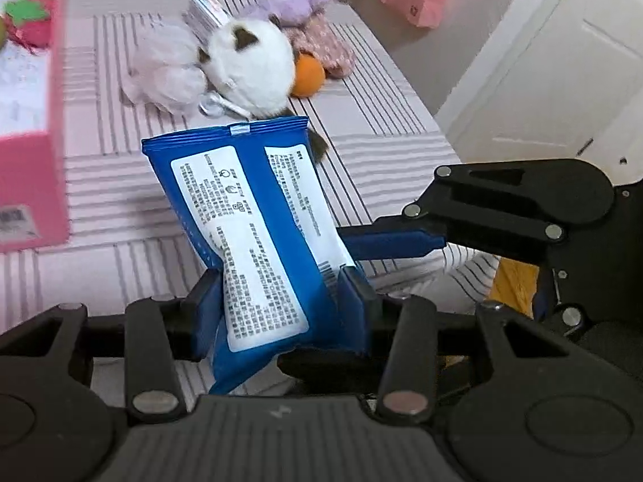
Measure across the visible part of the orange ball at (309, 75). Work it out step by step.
Actual size: about 4.1 cm
Edge pixels: (306, 97), (312, 55)
Size in the image = sqrt((312 - 306)^2 + (97 - 55)^2) = 42 px
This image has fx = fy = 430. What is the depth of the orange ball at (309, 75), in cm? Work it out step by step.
Distance from the camera = focal length * actual size / size in the image = 430 * 4.1 / 42 = 42.0 cm
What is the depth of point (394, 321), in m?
0.106
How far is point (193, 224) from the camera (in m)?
0.169
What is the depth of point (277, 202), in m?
0.179
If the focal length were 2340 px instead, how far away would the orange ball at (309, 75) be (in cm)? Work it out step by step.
Distance from the camera = focal length * actual size / size in the image = 2340 * 4.1 / 42 = 228.4 cm
